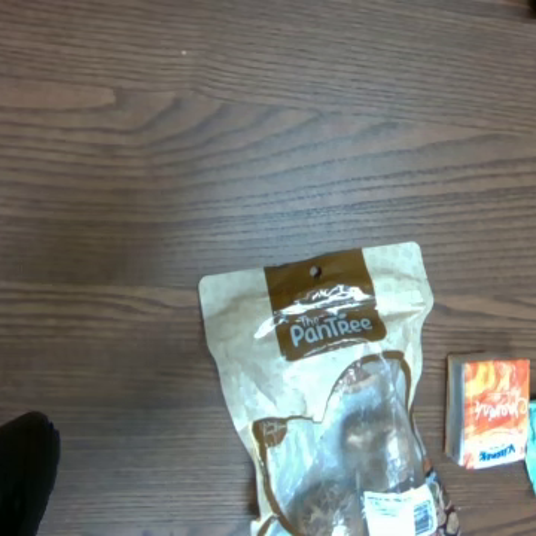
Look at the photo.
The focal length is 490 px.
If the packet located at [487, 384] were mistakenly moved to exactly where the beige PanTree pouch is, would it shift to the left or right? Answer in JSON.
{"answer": "left"}
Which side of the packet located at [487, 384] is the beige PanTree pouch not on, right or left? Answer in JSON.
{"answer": "right"}
